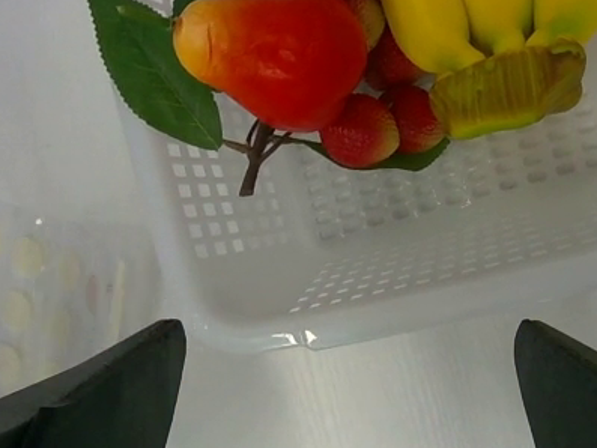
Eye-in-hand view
quick one: does the green leaf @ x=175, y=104 have to move left or right to line up with the gripper? Answer: right
Does 30 centimeters of forward motion undershoot the green leaf, in terms of where the gripper's fingertips end up? Answer: no
